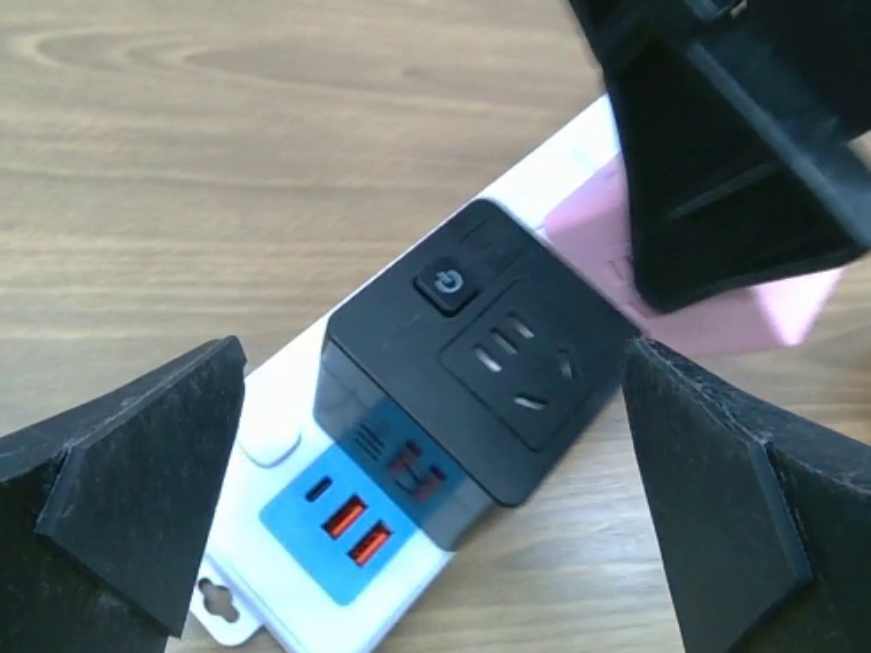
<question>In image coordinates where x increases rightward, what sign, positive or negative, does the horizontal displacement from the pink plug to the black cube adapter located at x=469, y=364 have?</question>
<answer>negative</answer>
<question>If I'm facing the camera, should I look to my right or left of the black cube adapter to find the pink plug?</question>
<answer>left</answer>
